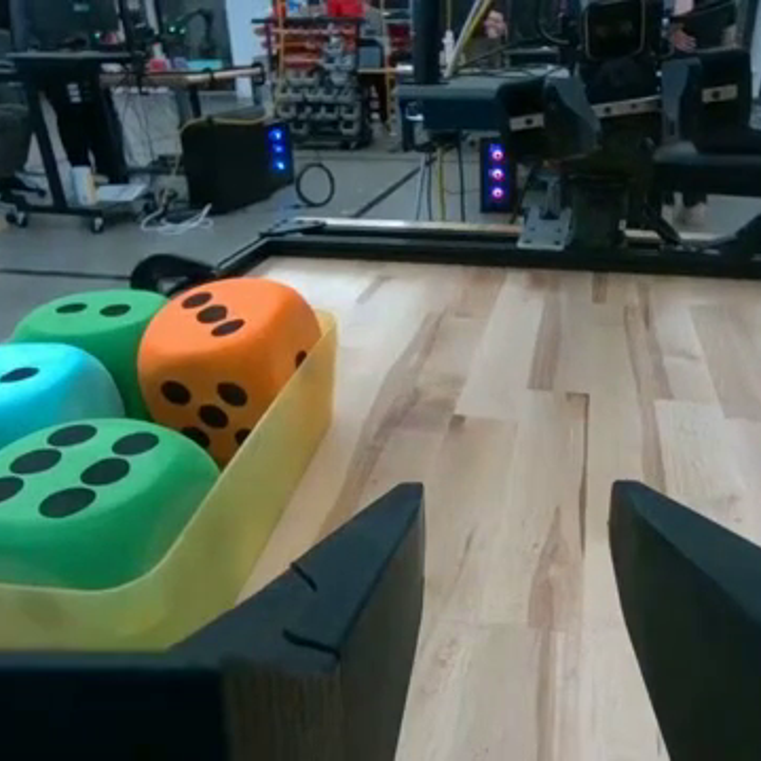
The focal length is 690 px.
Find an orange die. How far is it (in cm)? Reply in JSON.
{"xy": [231, 337], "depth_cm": 35.4}
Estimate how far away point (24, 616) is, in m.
0.22
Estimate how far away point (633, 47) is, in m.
0.52
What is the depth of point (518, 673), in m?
0.27
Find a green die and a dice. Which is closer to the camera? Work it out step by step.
Green die: at (96, 320), depth ≈ 38.5 cm
Dice: at (11, 390), depth ≈ 30.5 cm
Compare the depths: 30.5 < 38.5
Closer to the camera: dice
